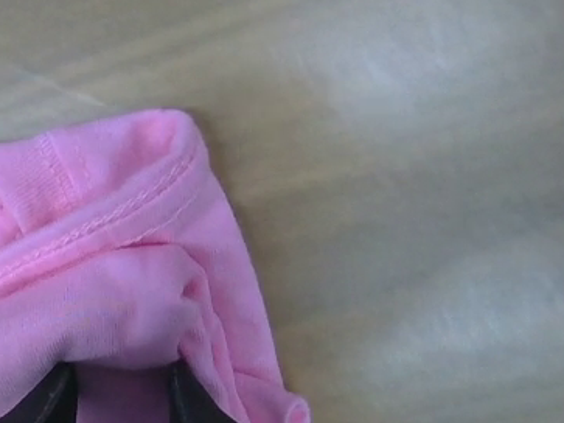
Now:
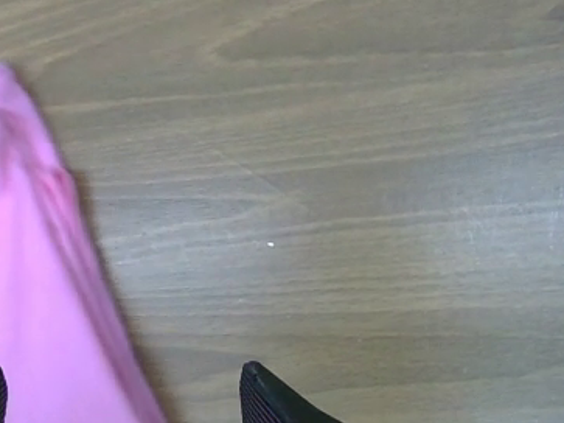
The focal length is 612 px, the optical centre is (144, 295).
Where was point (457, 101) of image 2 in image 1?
out of view
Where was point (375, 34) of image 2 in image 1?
out of view
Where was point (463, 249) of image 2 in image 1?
[286, 75]
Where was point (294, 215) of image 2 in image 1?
out of view
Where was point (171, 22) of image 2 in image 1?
out of view
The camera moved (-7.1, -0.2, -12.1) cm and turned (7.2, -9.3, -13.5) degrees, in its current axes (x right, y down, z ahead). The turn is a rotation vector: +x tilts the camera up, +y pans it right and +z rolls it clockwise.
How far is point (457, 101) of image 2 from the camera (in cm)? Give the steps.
Same point in image 1: out of view, so can't triangulate
Depth ≈ 25.0 cm
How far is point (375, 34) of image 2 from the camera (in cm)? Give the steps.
Same point in image 1: out of view, so can't triangulate
Depth ≈ 26.0 cm
